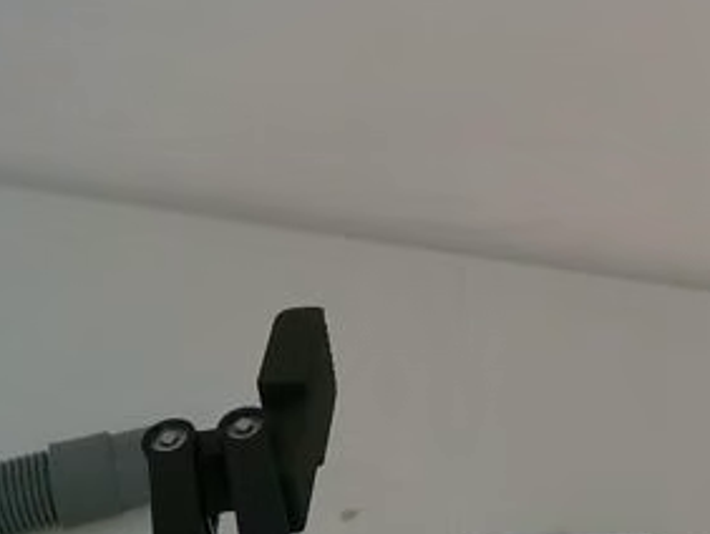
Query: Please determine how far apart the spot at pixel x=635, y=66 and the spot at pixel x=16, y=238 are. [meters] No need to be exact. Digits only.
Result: 0.30
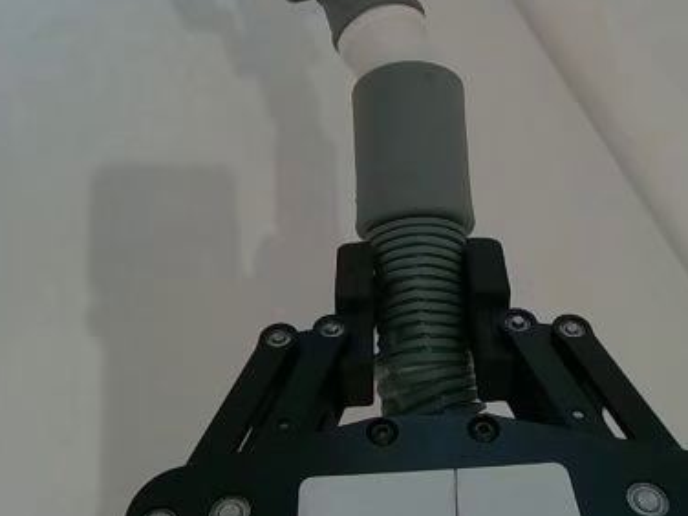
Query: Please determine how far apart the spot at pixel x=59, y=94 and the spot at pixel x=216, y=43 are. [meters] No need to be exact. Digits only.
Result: 0.07
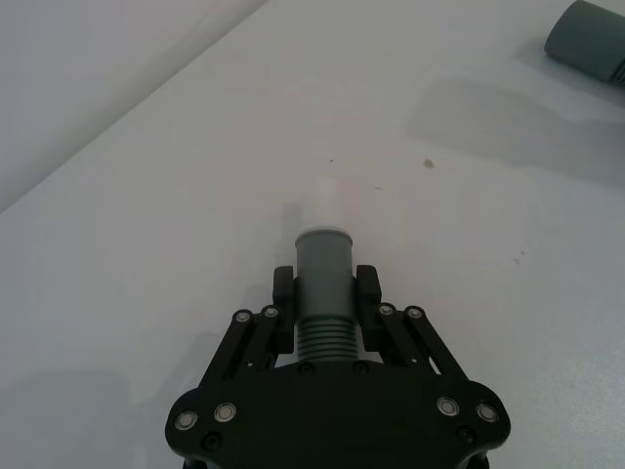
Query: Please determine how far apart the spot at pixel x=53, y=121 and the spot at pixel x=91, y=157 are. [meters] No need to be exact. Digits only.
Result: 0.04
